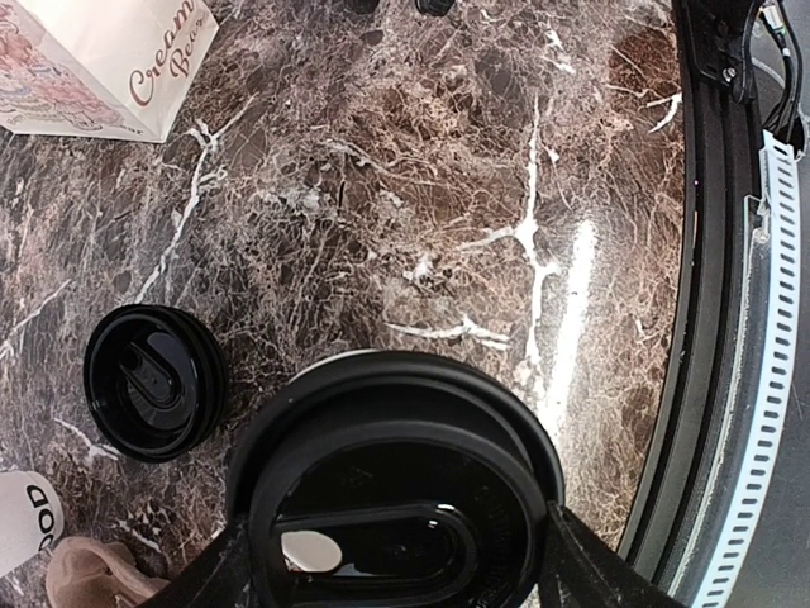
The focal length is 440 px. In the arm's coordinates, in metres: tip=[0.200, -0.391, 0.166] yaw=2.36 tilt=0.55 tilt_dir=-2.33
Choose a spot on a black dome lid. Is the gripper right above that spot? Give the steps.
Black dome lid: at (392, 495)
Going straight down, the gripper lands at: (405, 536)
Error right in the image: about -0.002 m
Error up in the image: about 0.013 m
Image right, in the arm's axes = (cos(yaw), sin(yaw)) = (cos(2.36), sin(2.36)) = (-0.710, 0.704)
Image up, in the arm's axes = (-sin(yaw), cos(yaw)) = (-0.704, -0.710)
Move = error right * image right + error up * image up = -0.002 * (-0.710, 0.704) + 0.013 * (-0.704, -0.710) = (-0.008, -0.011) m
Target = tip + move = (0.200, -0.391) + (-0.008, -0.011) = (0.192, -0.402) m
Length of the move = sqrt((-0.008)^2 + (-0.011)^2) = 0.014 m
Lined up (within 0.02 m)? 0.014 < 0.02, so yes
